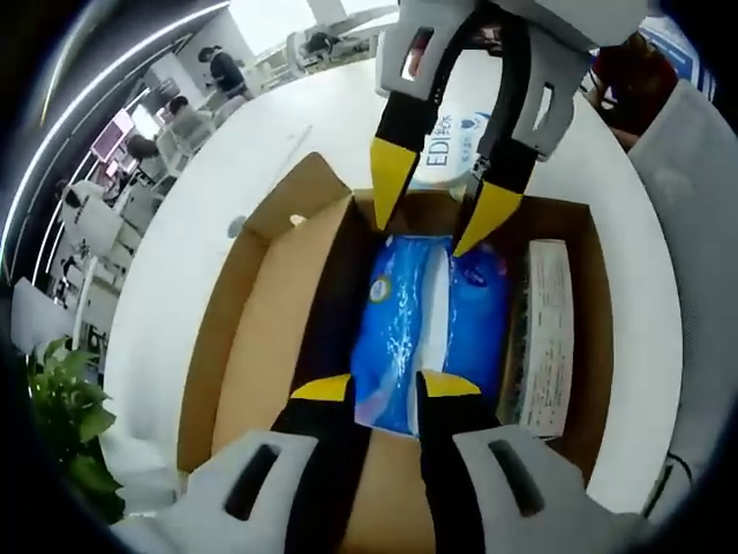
Relative to the camera, the spot at pixel (306, 191) sits at a depth of 170 millimeters.
The range from the camera to the spot at pixel (254, 308) is 203 millimeters.
Along the camera's viewing axis, the spot at pixel (287, 144) is 393 millimeters out.
Measured point to point, the spot at pixel (254, 308) and the spot at pixel (248, 449) are 174 millimeters apart.
From the viewpoint of this photo, the spot at pixel (488, 117) is 190 millimeters away.
The direct distance between the spot at pixel (306, 191) and the spot at pixel (287, 144) works out to 305 millimeters.
Between the spot at pixel (248, 449) and the spot at pixel (197, 214), the one more in the foreground is the spot at pixel (248, 449).
The spot at pixel (414, 307) lies at roughly 137 millimeters from the camera.
